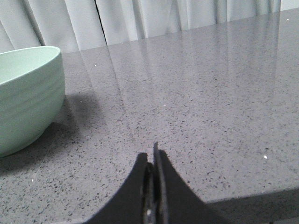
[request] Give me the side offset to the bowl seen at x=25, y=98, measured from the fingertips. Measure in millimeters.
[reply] 127 mm to the left, more or less.
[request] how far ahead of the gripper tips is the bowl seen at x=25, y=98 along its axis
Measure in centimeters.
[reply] The bowl seen at x=25, y=98: 12.3 cm.
